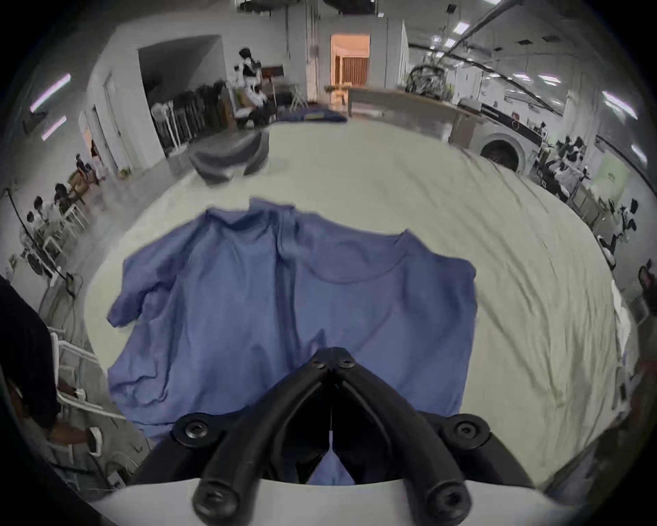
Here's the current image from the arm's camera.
camera to the point at (171, 192) distance pls
Roughly is fine.
336 mm
Is the point at (361, 324) less than 380 mm out from the lens? Answer yes or no.
Yes
Distance of the point at (183, 183) from the lens? Roughly is fine.
357 mm
For the point at (197, 275) and the point at (460, 242), which is farther from the camera?
The point at (460, 242)
i need the depth for the point at (387, 192)
Roughly is fine.
333 mm
